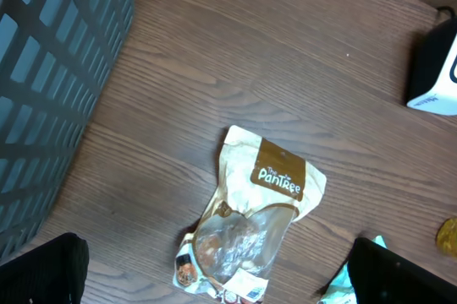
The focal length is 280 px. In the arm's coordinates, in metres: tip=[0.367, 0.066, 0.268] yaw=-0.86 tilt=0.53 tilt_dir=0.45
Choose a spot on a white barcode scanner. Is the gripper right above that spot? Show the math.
White barcode scanner: pixel (447, 84)
Going straight down, the gripper lands at: (184, 189)
Error right in the picture ≈ 0.335 m
Error up in the picture ≈ 0.138 m
Picture right, in the arm's axes = (cos(yaw), sin(yaw)) = (cos(-0.86), sin(-0.86)) = (0.652, -0.758)
Picture up, in the arm's axes = (-sin(yaw), cos(yaw)) = (0.758, 0.652)
Move = error right × picture right + error up × picture up = 0.335 × (0.652, -0.758) + 0.138 × (0.758, 0.652) = (0.323, -0.164) m
New position = tip + move = (0.367, 0.066) + (0.323, -0.164) = (0.690, -0.098) m
Distance to move = √(0.323² + (-0.164)²) = 0.362 m
Lined up (within 0.02 m)? 0.362 ≥ 0.02, so no
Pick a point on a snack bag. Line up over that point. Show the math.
Snack bag: pixel (272, 185)
Going straight down, the gripper lands at: (184, 189)
Error right in the picture ≈ 0.103 m
Error up in the picture ≈ 0.008 m
Picture right, in the arm's axes = (cos(yaw), sin(yaw)) = (cos(-0.86), sin(-0.86)) = (0.652, -0.758)
Picture up, in the arm's axes = (-sin(yaw), cos(yaw)) = (0.758, 0.652)
Move = error right × picture right + error up × picture up = 0.103 × (0.652, -0.758) + 0.008 × (0.758, 0.652) = (0.073, -0.073) m
New position = tip + move = (0.367, 0.066) + (0.073, -0.073) = (0.440, -0.007) m
Distance to move = √(0.073² + (-0.073)²) = 0.103 m
Lined up before the move (within 0.02 m)? 0.103 ≥ 0.02, so no
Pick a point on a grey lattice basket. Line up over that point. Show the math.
Grey lattice basket: pixel (31, 49)
Going straight down, the gripper lands at: (184, 189)
Error right in the picture ≈ -0.099 m
Error up in the picture ≈ 0.097 m
Picture right, in the arm's axes = (cos(yaw), sin(yaw)) = (cos(-0.86), sin(-0.86)) = (0.652, -0.758)
Picture up, in the arm's axes = (-sin(yaw), cos(yaw)) = (0.758, 0.652)
Move = error right × picture right + error up × picture up = -0.099 × (0.652, -0.758) + 0.097 × (0.758, 0.652) = (0.009, 0.138) m
New position = tip + move = (0.367, 0.066) + (0.009, 0.138) = (0.376, 0.204) m
Distance to move = √(0.009² + 0.138²) = 0.138 m
Lined up before the move (within 0.02 m)? 0.138 ≥ 0.02, so no
